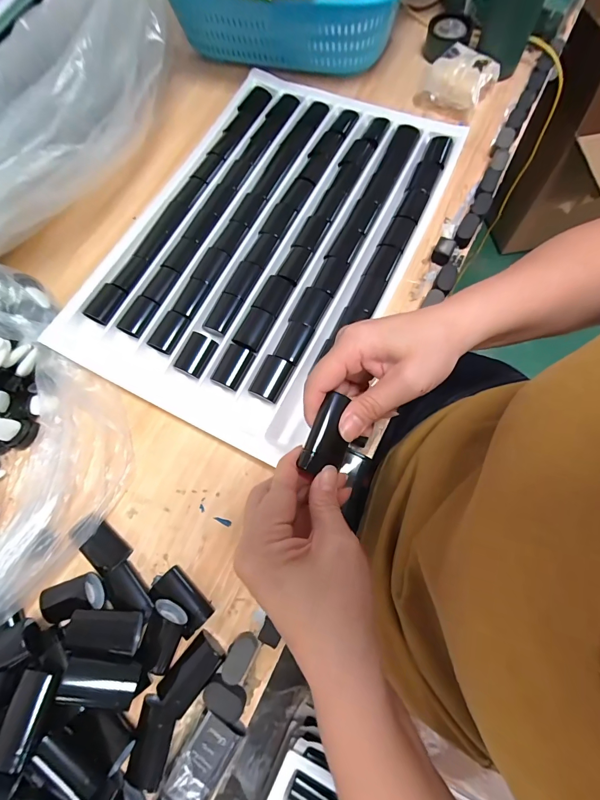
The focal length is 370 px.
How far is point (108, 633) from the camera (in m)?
0.314
